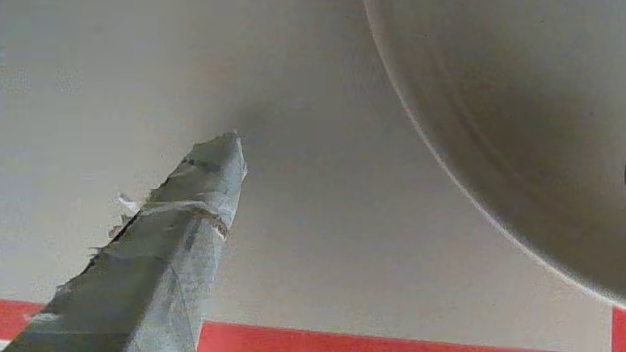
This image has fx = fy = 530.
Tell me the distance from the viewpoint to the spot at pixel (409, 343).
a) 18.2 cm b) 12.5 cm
b) 12.5 cm
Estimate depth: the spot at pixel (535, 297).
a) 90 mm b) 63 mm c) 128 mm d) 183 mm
c) 128 mm
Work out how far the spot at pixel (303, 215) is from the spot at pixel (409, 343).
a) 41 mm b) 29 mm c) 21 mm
a) 41 mm
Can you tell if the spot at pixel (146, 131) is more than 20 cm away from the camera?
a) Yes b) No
b) No
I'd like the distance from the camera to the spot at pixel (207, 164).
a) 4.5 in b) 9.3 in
a) 4.5 in
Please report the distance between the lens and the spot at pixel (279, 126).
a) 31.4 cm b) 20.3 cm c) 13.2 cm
c) 13.2 cm
